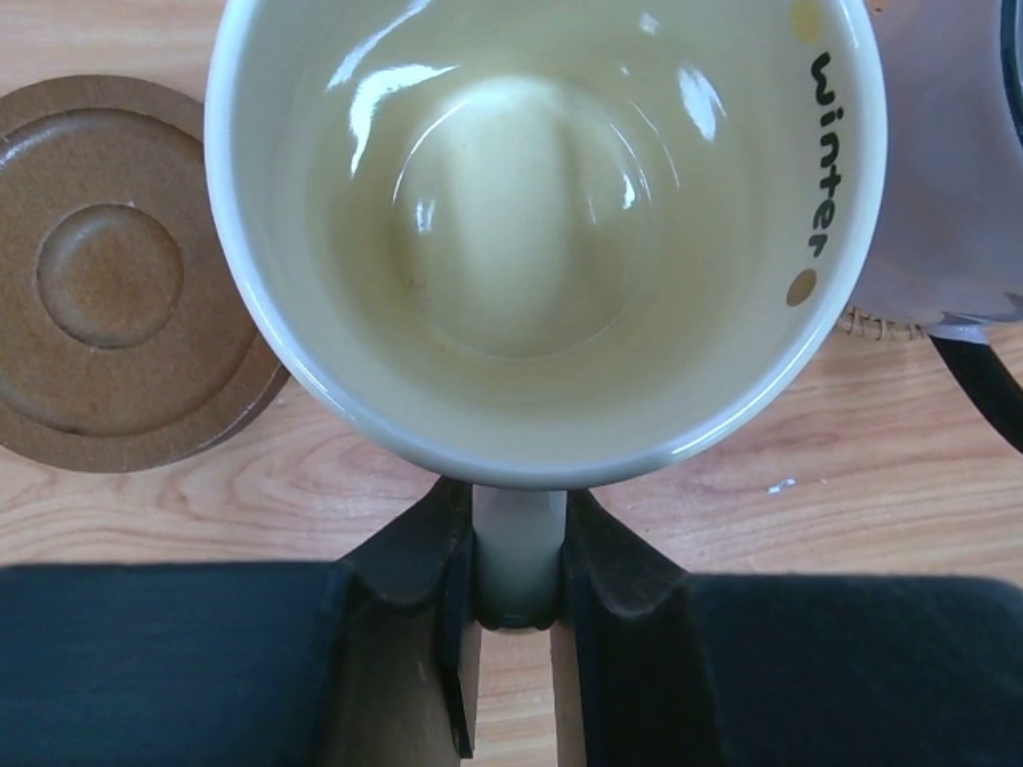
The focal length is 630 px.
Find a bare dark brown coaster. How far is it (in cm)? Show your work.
Pixel: (120, 296)
Opposite edges: (143, 82), (143, 468)
Span in the image = 468 - 82 = 386 px
Real span ~ 10.7 cm
Depth = focal length * real span / span in the image = 630 * 10.7 / 386 = 17.5 cm
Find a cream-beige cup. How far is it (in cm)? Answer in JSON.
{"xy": [545, 226], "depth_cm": 12.9}
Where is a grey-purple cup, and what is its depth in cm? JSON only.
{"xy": [959, 144], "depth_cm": 10.7}
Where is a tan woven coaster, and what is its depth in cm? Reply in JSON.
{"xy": [876, 325], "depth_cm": 18.5}
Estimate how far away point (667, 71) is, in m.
0.11
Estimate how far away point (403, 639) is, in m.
0.05
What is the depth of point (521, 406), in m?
0.10
